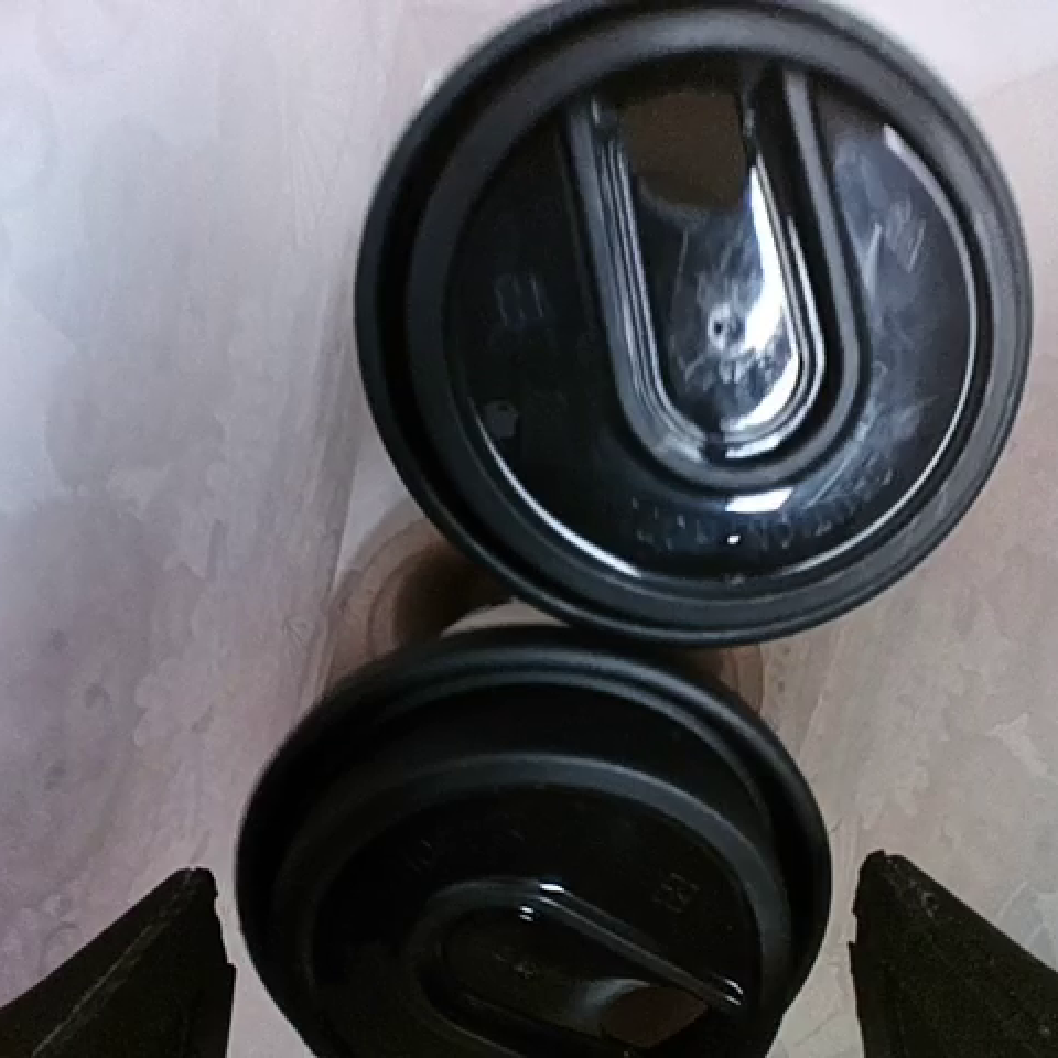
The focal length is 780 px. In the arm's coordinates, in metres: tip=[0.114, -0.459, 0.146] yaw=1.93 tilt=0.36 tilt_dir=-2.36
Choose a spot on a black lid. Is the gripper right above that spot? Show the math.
Black lid: pixel (695, 309)
Where the gripper would land: (538, 915)
Offset right in the image: about 0.019 m
Offset up in the image: about 0.077 m
Image right, in the arm's axes = (cos(yaw), sin(yaw)) = (cos(1.93), sin(1.93)) = (-0.352, 0.936)
Image up, in the arm's axes = (-sin(yaw), cos(yaw)) = (-0.936, -0.352)
Move = offset right * image right + offset up * image up = 0.019 * (-0.352, 0.936) + 0.077 * (-0.936, -0.352) = (-0.079, -0.009) m
Goal = tip + move = (0.114, -0.459) + (-0.079, -0.009) = (0.035, -0.468) m
Length of the move = sqrt((-0.079)^2 + (-0.009)^2) = 0.080 m
Lined up (within 0.02 m)? 0.080 >= 0.02, so no
